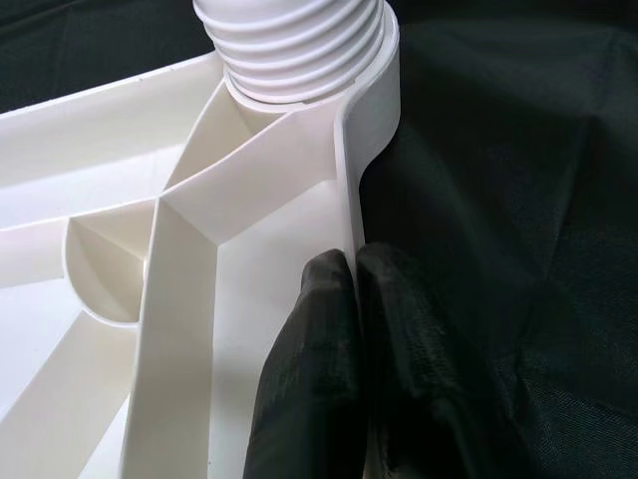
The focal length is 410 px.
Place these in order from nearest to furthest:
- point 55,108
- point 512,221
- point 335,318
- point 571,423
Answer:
1. point 335,318
2. point 571,423
3. point 512,221
4. point 55,108

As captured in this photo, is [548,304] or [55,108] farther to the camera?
[55,108]

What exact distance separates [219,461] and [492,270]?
0.106 meters

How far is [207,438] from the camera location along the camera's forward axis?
126mm

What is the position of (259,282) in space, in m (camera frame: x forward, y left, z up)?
(0.150, 0.023, -0.017)

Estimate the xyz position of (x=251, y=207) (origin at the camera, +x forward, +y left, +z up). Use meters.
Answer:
(0.158, 0.028, 0.012)

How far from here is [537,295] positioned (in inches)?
5.09

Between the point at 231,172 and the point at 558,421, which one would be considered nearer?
the point at 558,421

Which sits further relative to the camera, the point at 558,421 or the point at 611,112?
the point at 611,112

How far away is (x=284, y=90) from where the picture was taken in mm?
131

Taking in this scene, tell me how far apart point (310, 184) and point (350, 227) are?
2.45 inches

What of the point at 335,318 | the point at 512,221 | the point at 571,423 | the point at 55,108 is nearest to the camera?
the point at 335,318

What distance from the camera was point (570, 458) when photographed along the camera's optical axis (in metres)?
0.106

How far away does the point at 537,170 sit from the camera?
0.505 feet

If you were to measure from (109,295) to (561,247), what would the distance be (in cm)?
16.2

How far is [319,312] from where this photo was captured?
0.220ft

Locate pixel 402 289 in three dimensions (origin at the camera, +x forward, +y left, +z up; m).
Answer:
(0.068, -0.013, -0.009)

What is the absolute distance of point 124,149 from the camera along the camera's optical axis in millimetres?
215

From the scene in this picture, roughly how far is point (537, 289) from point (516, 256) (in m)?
0.013

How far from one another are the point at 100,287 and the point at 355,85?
118 mm

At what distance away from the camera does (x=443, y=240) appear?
14.8 cm

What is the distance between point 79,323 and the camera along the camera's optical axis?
145mm
